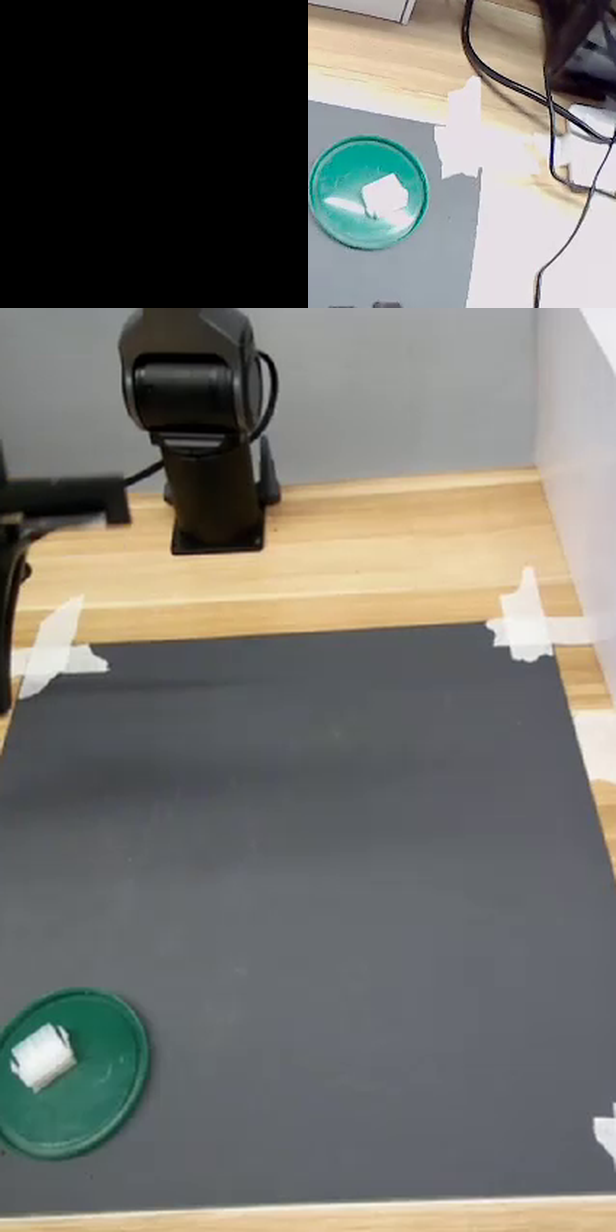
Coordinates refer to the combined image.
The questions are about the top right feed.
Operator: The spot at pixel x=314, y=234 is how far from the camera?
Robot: 0.269 m
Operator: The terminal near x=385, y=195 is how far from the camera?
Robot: 0.293 m
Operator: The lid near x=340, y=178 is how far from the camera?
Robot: 0.287 m
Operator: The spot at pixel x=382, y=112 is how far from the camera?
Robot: 0.320 m
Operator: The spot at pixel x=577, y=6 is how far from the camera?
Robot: 0.321 m
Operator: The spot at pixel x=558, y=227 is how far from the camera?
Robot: 0.334 m
